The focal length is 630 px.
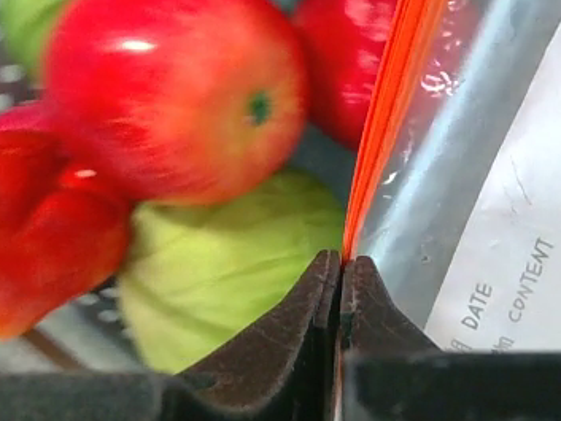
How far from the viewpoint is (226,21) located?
17.6 cm

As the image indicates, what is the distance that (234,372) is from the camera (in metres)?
0.080

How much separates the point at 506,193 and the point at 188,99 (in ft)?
0.326

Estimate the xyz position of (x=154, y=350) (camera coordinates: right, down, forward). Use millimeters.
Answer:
(-43, 48, 227)

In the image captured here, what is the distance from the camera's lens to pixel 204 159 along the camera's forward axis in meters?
0.184

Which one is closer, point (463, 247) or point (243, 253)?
point (463, 247)

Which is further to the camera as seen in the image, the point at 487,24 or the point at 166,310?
the point at 166,310

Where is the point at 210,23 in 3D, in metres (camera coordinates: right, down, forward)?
(-0.019, -0.051, 0.174)

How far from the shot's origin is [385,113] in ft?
0.456

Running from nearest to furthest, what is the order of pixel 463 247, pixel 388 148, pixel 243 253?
pixel 388 148 < pixel 463 247 < pixel 243 253

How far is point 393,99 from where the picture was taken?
0.138 m

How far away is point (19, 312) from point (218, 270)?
0.070 metres

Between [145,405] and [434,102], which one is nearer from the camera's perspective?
[145,405]

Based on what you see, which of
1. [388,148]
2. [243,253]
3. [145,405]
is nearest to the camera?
[145,405]

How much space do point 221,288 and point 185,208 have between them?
31 mm

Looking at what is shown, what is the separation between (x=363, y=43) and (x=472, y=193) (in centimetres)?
6.1

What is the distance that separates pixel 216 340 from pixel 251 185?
5.4 centimetres

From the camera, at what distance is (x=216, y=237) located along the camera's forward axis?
21.6cm

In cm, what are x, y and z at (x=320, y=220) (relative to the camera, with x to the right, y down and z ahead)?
(1.5, 0.3, 22.6)

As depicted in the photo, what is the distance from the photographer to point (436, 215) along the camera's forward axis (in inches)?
7.43

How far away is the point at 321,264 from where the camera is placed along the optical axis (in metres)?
0.133

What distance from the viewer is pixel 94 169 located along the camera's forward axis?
20.0 cm
